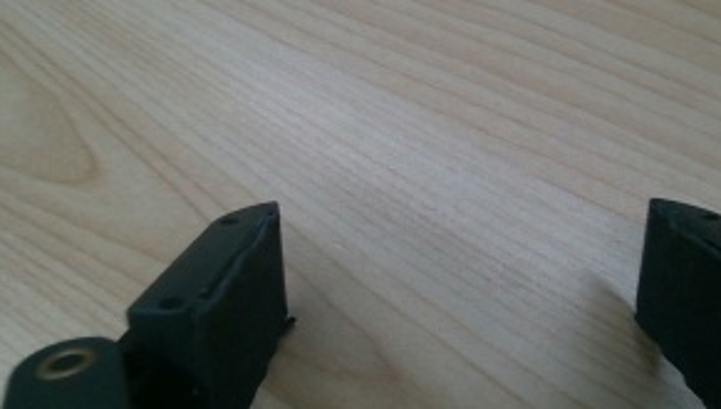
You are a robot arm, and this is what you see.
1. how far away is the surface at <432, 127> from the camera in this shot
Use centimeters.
12.8 cm.
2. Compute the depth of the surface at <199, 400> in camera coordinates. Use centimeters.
6.5 cm.
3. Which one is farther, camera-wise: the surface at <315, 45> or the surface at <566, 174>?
The surface at <315, 45>.
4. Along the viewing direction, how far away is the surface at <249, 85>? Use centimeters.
13.8 cm.
